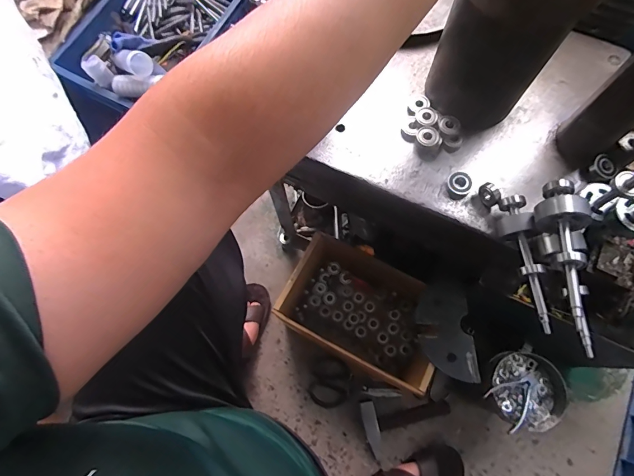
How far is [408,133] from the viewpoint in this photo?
1.728 ft

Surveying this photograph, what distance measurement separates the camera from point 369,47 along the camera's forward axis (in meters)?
0.242

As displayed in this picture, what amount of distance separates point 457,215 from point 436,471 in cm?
58.4

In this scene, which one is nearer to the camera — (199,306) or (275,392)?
(199,306)

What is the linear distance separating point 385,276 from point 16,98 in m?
0.809

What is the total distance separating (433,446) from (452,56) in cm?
75.2

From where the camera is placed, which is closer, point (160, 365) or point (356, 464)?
point (160, 365)

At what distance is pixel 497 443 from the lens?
80.5 cm

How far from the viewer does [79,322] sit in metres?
0.186

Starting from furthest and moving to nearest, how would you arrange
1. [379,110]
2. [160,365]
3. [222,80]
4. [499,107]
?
[379,110] → [499,107] → [160,365] → [222,80]

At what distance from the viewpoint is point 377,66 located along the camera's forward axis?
27.2cm

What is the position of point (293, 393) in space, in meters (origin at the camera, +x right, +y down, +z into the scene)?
(-0.054, 0.358, 0.851)

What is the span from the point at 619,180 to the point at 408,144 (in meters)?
0.251

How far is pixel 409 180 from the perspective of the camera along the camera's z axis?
0.512m

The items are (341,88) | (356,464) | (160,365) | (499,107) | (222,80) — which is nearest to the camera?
(222,80)

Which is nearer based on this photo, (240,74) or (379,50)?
(240,74)

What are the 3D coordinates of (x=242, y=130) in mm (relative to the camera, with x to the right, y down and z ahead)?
(-43, -62, 212)

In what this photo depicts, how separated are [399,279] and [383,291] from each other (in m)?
0.047

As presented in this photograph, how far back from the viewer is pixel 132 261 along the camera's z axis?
0.198m

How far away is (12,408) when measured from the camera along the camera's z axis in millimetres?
172

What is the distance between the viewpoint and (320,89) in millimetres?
230

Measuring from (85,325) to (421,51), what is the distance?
58.8cm

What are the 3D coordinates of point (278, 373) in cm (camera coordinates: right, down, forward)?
(-9.0, 31.9, 86.8)
